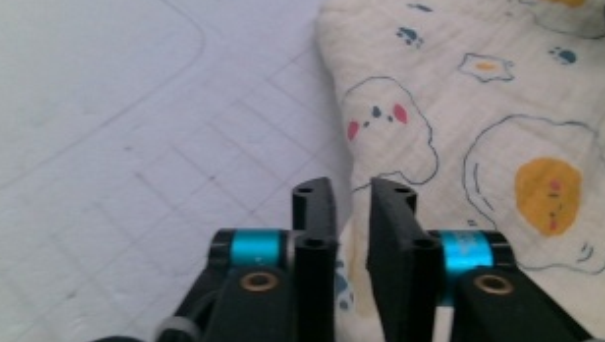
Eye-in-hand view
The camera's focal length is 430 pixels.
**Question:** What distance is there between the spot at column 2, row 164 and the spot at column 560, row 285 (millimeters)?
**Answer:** Roughly 229 millimeters in a straight line.

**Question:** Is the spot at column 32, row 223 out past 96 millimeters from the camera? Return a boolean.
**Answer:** True

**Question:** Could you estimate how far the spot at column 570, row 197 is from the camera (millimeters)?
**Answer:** Looks like 180 millimeters.

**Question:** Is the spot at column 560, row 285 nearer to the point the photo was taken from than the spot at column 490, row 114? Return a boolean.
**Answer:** True

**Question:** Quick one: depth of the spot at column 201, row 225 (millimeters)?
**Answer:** 167 millimeters, roughly.

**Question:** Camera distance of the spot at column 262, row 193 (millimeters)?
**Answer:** The depth is 177 millimeters.

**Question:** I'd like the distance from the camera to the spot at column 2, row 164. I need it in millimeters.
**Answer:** About 176 millimeters.

